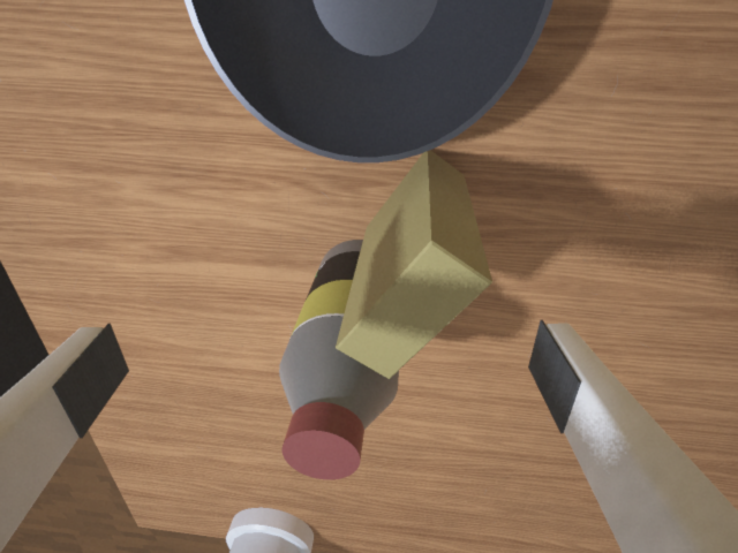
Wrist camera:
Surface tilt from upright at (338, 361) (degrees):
30
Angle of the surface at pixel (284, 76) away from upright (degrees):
37
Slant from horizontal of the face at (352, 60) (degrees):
44
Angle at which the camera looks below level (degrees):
57
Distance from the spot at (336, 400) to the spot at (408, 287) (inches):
2.3
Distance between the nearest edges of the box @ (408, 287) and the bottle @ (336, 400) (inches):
0.2
